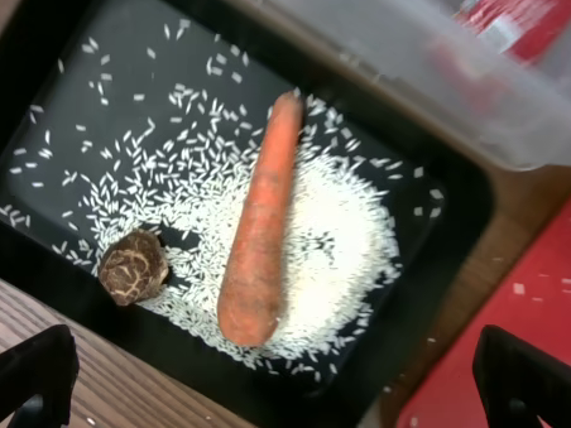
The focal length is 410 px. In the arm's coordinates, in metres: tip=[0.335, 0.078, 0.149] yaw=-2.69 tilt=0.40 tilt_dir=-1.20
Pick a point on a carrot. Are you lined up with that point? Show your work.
Carrot: at (250, 297)
Going straight down, the gripper lands at: (268, 248)
Error right in the picture ~ -0.010 m
Error up in the picture ~ -0.025 m
Picture right, in the arm's axes = (cos(yaw), sin(yaw)) = (cos(-2.69), sin(-2.69)) = (-0.900, -0.436)
Picture up, in the arm's axes = (-sin(yaw), cos(yaw)) = (0.436, -0.900)
Move = error right * picture right + error up * picture up = -0.010 * (-0.900, -0.436) + (-0.025) * (0.436, -0.900) = (-0.002, 0.027) m
Goal = tip + move = (0.335, 0.078) + (-0.002, 0.027) = (0.333, 0.105) m
Distance to move = sqrt((-0.002)**2 + 0.027**2) = 0.027 m
Lined up (within 0.02 m)? 0.027 >= 0.02, so no
